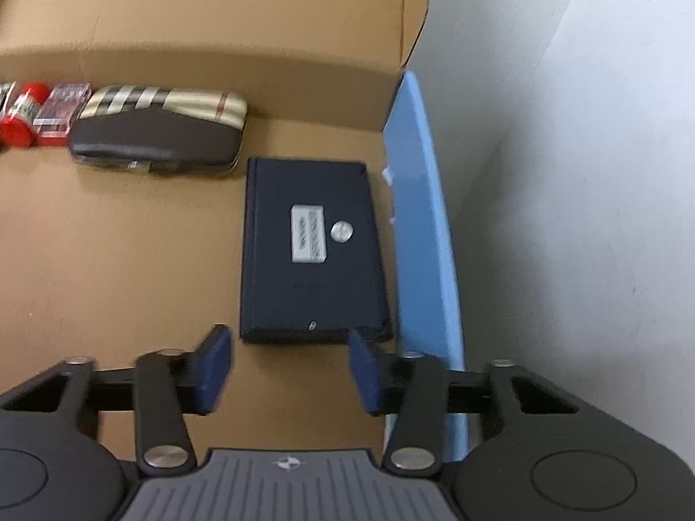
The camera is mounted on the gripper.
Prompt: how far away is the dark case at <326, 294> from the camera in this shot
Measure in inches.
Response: 7.5 inches

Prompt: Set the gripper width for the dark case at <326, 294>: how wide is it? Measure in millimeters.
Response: 67 millimeters

